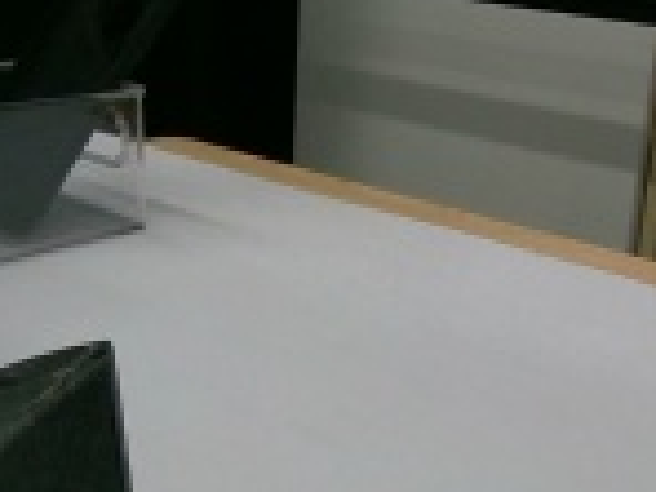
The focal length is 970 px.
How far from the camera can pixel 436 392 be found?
1.161ft

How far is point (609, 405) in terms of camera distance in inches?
13.49

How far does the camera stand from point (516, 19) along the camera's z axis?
1.607 m

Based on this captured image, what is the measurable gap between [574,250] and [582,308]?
148 millimetres

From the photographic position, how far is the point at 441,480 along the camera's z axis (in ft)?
0.975

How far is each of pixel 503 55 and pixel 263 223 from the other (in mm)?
1187

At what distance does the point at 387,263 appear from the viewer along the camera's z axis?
487 millimetres

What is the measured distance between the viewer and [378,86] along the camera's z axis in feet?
6.029

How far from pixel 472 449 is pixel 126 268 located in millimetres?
223

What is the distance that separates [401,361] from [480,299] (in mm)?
78

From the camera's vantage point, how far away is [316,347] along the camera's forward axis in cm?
39.1

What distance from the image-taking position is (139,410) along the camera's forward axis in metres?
0.344

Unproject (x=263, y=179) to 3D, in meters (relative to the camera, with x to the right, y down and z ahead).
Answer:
(-0.038, -0.042, 0.635)

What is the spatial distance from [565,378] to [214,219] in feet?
0.835

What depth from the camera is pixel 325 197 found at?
60.1 centimetres

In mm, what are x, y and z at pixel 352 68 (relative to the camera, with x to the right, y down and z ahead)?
(55, -334, 1872)

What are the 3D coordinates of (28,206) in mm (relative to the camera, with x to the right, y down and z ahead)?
(-137, -18, 483)
